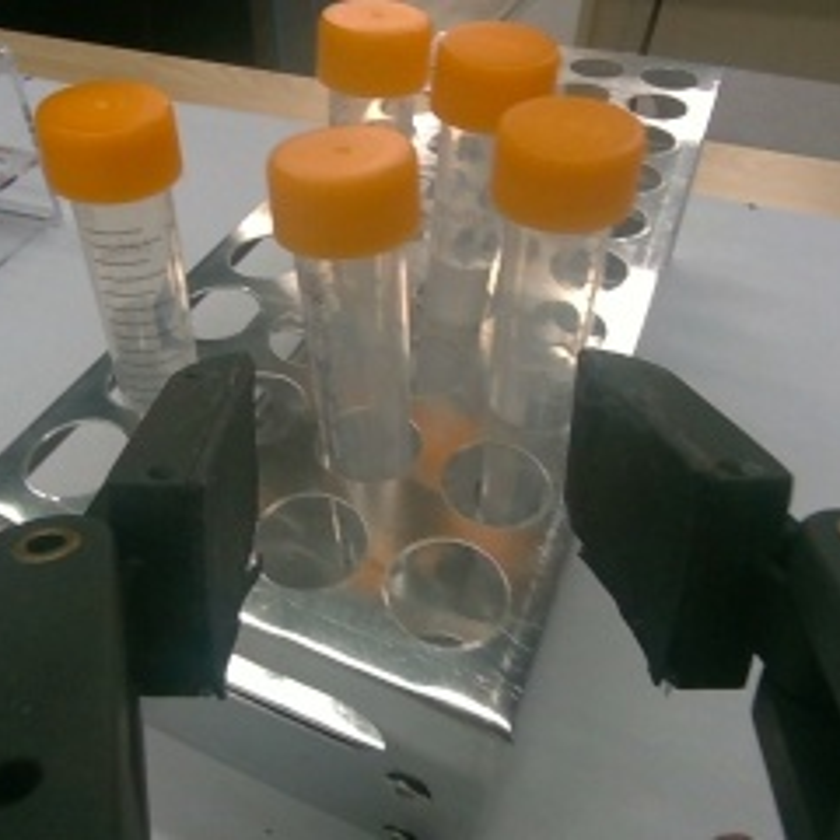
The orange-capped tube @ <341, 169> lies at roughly 10cm from the camera.
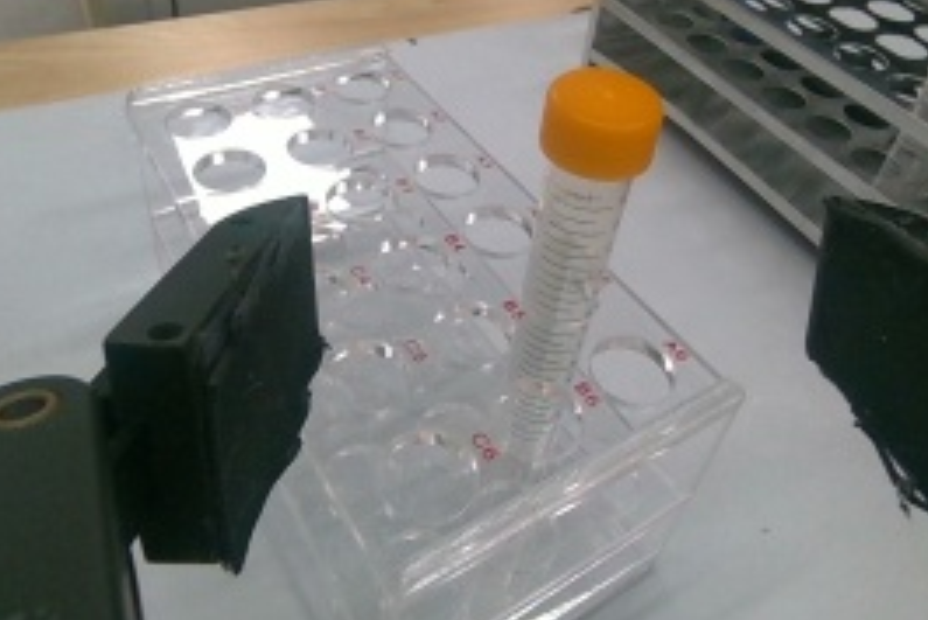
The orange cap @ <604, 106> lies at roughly 13cm from the camera.
